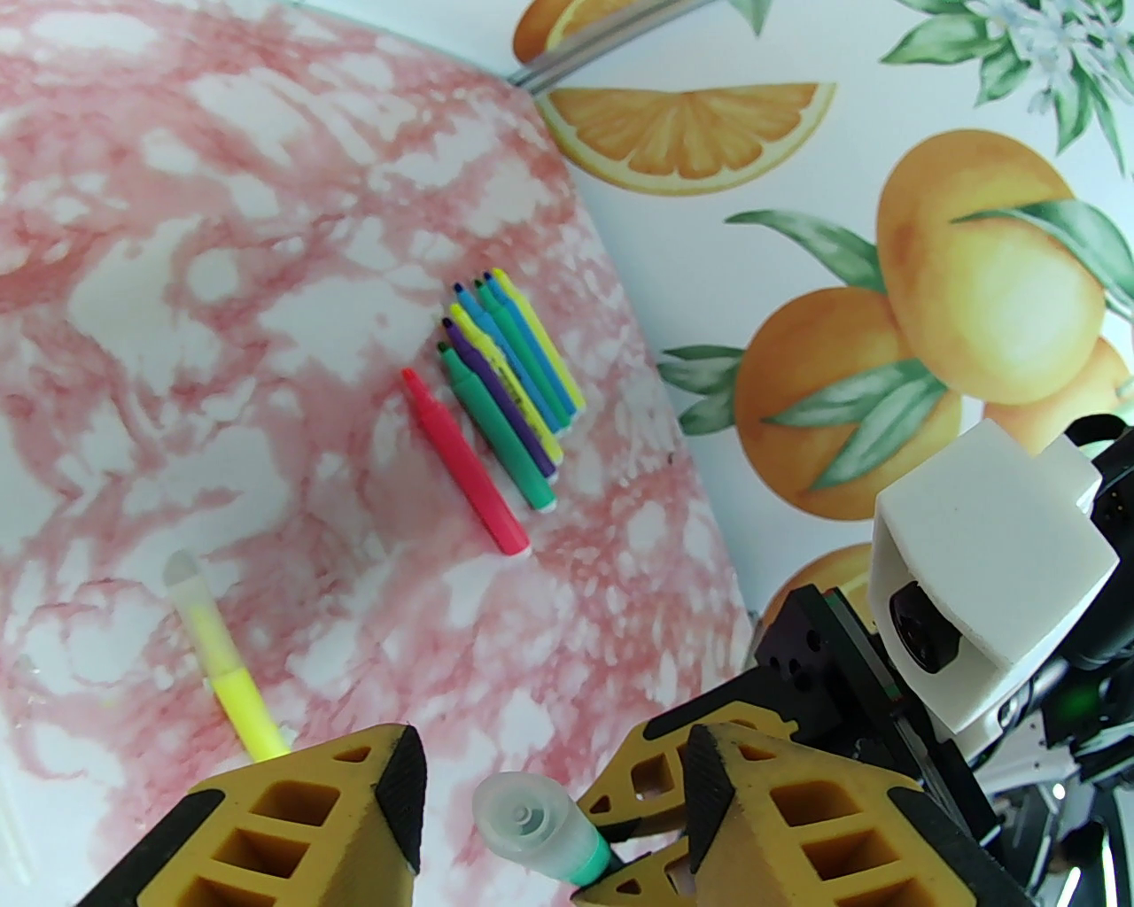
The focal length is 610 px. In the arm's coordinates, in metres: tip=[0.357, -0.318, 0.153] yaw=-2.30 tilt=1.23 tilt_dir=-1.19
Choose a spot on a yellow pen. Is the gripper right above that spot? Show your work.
Yellow pen: at (239, 701)
Going straight down, the gripper lands at: (197, 720)
Offset right in the picture ≈ 0.012 m
Offset up in the picture ≈ 0.009 m
Picture right, in the arm's axes = (cos(yaw), sin(yaw)) = (cos(-2.30), sin(-2.30)) = (-0.666, -0.746)
Picture up, in the arm's axes = (-sin(yaw), cos(yaw)) = (0.746, -0.666)
Move = offset right · picture right + offset up · picture up = 0.012 · (-0.666, -0.746) + 0.009 · (0.746, -0.666) = (-0.001, -0.015) m
Goal = tip + move = (0.357, -0.318) + (-0.001, -0.015) = (0.356, -0.333) m
Distance to move = √((-0.001)² + (-0.015)²) = 0.015 m
Lined up (within 0.02 m)? 0.015 < 0.02, so yes
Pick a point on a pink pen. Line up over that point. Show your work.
Pink pen: at (466, 466)
Going straight down, the gripper lands at: (197, 720)
Offset right in the picture ≈ 0.118 m
Offset up in the picture ≈ 0.148 m
Picture right, in the arm's axes = (cos(yaw), sin(yaw)) = (cos(-2.30), sin(-2.30)) = (-0.666, -0.746)
Picture up, in the arm's axes = (-sin(yaw), cos(yaw)) = (0.746, -0.666)
Move = offset right · picture right + offset up · picture up = 0.118 · (-0.666, -0.746) + 0.148 · (0.746, -0.666) = (0.032, -0.187) m
Goal = tip + move = (0.357, -0.318) + (0.032, -0.187) = (0.389, -0.505) m
Distance to move = √(0.032² + (-0.187)²) = 0.190 m
Already lined up (within 0.02 m)? 0.190 ≥ 0.02, so no
